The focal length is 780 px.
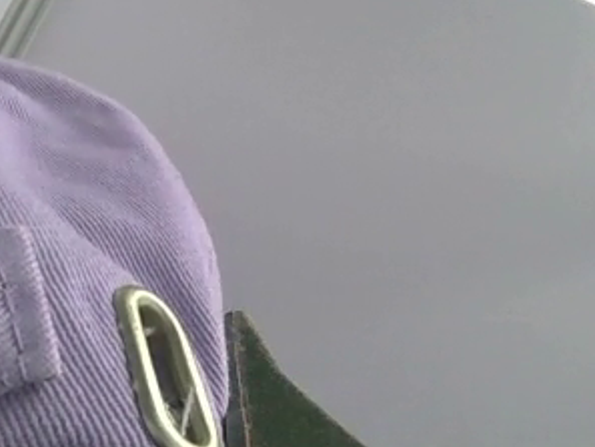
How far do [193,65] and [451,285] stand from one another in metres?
0.401

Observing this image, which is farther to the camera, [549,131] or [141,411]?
[549,131]

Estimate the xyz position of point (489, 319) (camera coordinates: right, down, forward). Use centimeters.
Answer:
(20.8, 10.5, 86.8)

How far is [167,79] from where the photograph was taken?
0.947 meters

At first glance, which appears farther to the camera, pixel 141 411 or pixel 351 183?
pixel 351 183

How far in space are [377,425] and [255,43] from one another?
46.6 cm

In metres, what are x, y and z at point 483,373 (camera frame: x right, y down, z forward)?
(0.201, 0.164, 0.866)

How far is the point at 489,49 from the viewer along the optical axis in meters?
0.879

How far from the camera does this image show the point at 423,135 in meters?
0.889

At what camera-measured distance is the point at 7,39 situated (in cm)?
96.0

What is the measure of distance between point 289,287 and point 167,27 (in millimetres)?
353

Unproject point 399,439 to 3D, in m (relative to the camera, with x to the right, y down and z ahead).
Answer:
(0.112, 0.241, 0.877)

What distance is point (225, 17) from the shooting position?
937 mm

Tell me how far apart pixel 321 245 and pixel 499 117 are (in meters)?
0.242

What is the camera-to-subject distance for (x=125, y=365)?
8.8cm

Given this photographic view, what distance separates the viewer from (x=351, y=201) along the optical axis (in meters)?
0.900

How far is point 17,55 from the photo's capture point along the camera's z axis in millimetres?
976

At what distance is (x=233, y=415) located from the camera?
0.305 feet

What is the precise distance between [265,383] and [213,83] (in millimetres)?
860

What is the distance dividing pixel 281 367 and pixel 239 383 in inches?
31.95
